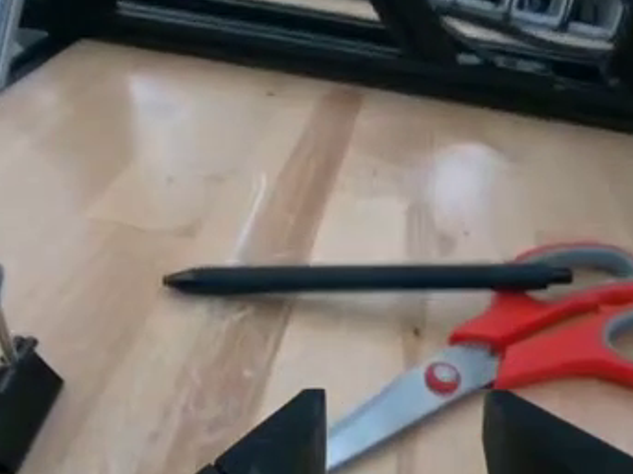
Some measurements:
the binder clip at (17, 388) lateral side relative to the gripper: left
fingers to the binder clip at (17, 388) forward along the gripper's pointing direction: 1.7 inches
